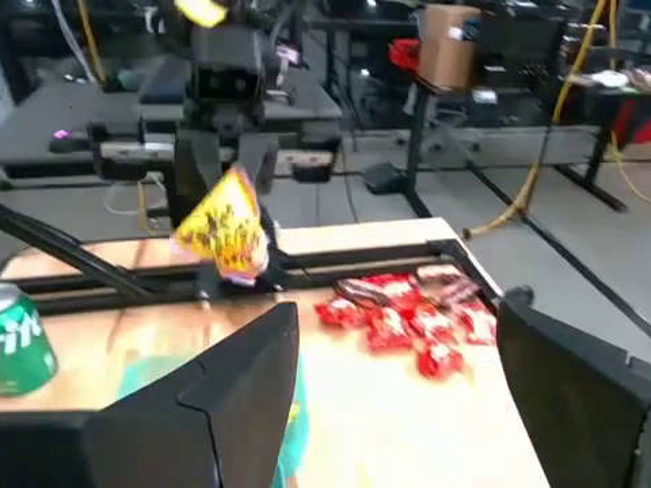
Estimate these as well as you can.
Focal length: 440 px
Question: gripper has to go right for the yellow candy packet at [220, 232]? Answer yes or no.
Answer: No

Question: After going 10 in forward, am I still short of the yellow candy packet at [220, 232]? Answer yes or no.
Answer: No

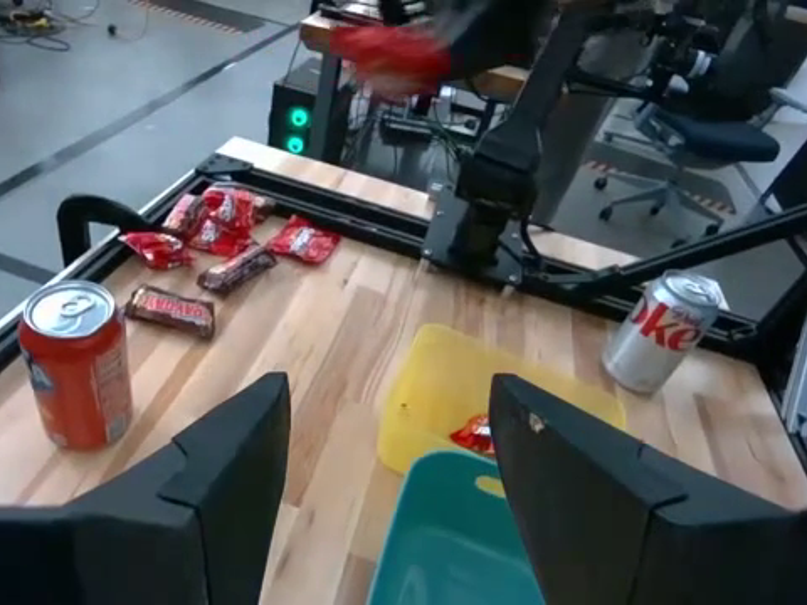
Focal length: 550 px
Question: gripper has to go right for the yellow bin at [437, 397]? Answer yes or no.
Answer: Yes

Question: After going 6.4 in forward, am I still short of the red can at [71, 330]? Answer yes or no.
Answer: Yes

